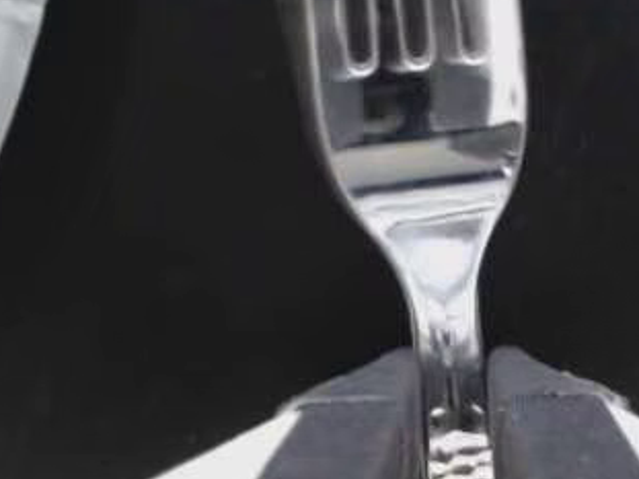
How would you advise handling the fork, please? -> Please hold it by the handle and keep the pointed end away from people.
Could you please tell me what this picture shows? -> The picture shows a shiny metal fork on a dark surface, with the gripper's fingers at its handle.
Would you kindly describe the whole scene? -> A polished metal utensil lies against a plain, nearly black background, with bright reflections along its surface. Two grey gripper fingertips with white parts behind them come in from the bottom edge, one on each side of the handle. Part of a pale, silvery object is also visible in the top left corner.
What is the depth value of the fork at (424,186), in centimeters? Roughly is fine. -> 13 cm
